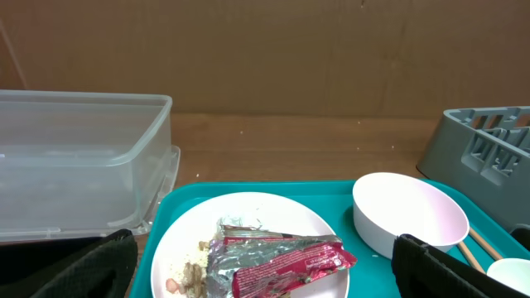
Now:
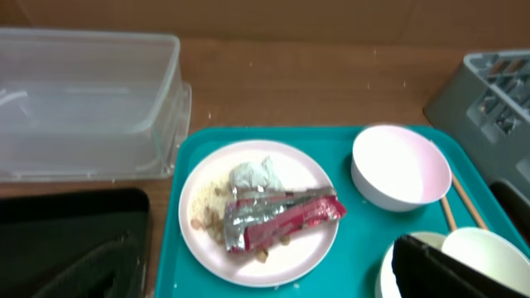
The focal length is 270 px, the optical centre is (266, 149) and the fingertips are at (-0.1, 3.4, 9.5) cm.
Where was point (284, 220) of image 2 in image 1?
[283, 266]
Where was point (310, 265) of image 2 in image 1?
out of view
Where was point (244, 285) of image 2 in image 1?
out of view
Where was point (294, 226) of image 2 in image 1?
[295, 278]
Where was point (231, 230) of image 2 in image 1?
[216, 282]
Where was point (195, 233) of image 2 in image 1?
[169, 297]
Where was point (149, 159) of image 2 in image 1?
[125, 214]
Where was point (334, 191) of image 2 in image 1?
[338, 239]
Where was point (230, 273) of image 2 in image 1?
out of view
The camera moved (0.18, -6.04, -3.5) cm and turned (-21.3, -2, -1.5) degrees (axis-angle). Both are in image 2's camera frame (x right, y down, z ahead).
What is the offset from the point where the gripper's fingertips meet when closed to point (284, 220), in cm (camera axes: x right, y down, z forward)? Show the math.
Same point in image 1: (283, 266)
Lens distortion: small
With the camera's turn undone = (283, 266) rotated by (21.3, 2, 1.5) degrees = (289, 160)
Disparity in y = 160 - 220 = -60 px
Pixels from centre = 160 - 149 = 11 px
Depth = (focal length * move down - pixels from centre * move ahead) / disparity = (270 * (-6.04) - 11 * (-3.5)) / (-60) = (-1630.8 - (-38.5)) / (-60) = -1592.3 / (-60) = 26.5 cm
Right of the camera = (x - centre x) * depth / focal length = (284 - 266) * 26.5 / 270 = 1.8 cm
Down from the camera = (y - centre y) * depth / focal length = (220 - 149) * 26.5 / 270 = 7.0 cm
From the fingertips = (right, down, depth) - fingertips = (1.8, 7.0, 26.5) - (-0.1, 3.4, 9.5) = (1.9, 3.6, 17.0) cm
Between the fingers? no
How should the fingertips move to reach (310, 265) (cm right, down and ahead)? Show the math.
Same point in image 1: out of view, so can't triangulate
Depth by eye ≈ 27.7 cm
Right of the camera = (x - centre x) * depth / focal length = (310 - 266) * 27.7 / 270 = 4.5 cm
Down from the camera = (y - centre y) * depth / focal length = (265 - 149) * 27.7 / 270 = 11.9 cm
From the fingertips = (right, down, depth) - fingertips = (4.5, 11.9, 27.7) - (-0.1, 3.4, 9.5) = (4.6, 8.5, 18.2) cm
Between the fingers? no
